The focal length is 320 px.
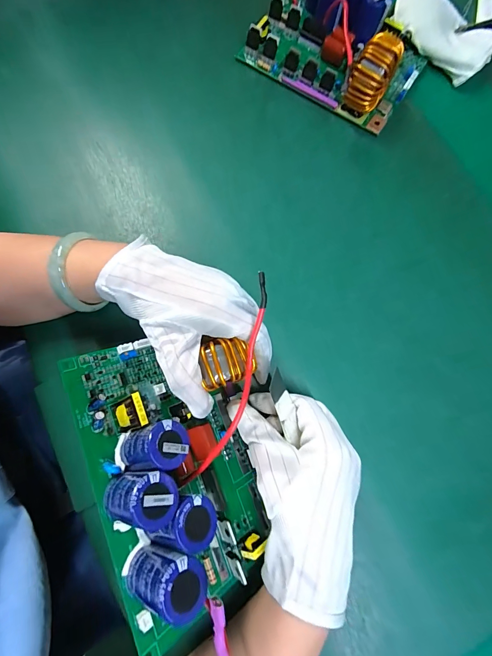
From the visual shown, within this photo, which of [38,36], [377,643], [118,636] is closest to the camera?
[377,643]

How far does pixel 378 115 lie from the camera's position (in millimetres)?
362

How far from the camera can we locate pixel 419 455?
31.9 centimetres

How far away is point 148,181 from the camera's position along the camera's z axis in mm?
344

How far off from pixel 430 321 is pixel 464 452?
0.410 ft

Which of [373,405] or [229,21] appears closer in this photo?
[373,405]

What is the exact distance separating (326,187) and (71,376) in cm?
31.0

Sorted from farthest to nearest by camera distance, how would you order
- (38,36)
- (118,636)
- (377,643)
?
(118,636) → (38,36) → (377,643)

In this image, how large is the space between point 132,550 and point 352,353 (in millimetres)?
247

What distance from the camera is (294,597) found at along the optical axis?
21.5 cm

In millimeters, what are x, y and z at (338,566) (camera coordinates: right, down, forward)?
(59, 151, 223)

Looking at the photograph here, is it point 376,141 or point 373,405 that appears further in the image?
point 376,141

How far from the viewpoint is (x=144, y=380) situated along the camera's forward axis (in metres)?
0.265

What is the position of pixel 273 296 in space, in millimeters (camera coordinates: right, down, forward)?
(28, -35, 336)

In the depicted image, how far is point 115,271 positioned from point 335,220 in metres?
0.236

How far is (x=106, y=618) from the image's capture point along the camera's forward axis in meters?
0.371

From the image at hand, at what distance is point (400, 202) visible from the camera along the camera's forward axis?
13.88 inches

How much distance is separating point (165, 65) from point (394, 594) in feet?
1.913

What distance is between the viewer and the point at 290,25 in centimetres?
36.3

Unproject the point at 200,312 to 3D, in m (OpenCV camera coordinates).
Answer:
(-0.034, -0.014, 0.236)

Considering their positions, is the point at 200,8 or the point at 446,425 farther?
the point at 200,8

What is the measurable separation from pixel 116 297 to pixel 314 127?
302 millimetres

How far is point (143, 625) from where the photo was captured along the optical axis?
211 mm
